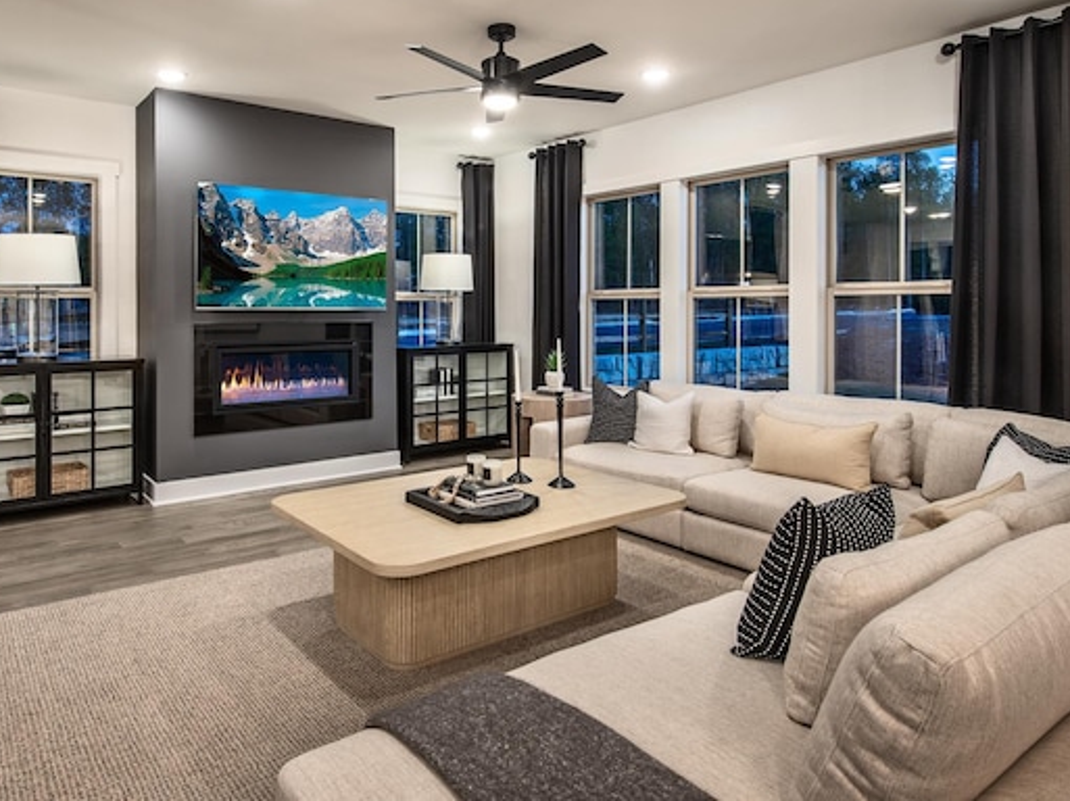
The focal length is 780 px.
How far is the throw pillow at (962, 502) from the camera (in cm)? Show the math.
Edge pixels: (897, 532), (1024, 478)
Real span ~ 33.4 cm
Span in the image = sqrt((1024 - 897)**2 + (532 - 478)**2) = 138 px
Depth = focal length * real span / span in the image = 780 * 33.4 / 138 = 188.8 cm
